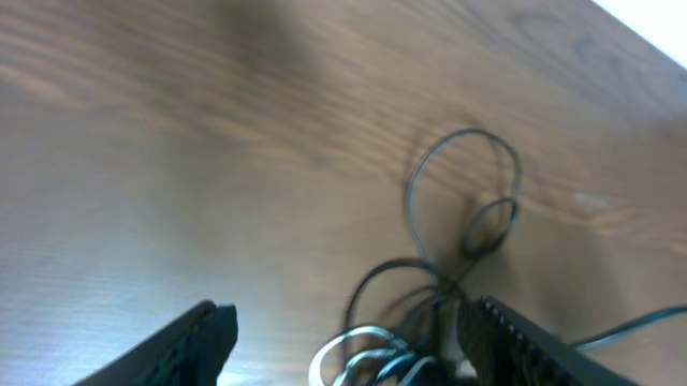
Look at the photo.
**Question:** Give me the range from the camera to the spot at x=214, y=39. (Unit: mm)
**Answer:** 273 mm

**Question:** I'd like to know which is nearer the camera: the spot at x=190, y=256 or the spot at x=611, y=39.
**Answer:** the spot at x=190, y=256

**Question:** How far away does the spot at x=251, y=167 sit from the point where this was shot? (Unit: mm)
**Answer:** 282 mm

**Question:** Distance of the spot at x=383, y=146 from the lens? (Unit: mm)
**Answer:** 340 mm

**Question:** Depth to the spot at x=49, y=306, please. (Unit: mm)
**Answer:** 220 mm

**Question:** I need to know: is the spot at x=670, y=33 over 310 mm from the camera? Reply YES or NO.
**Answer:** YES

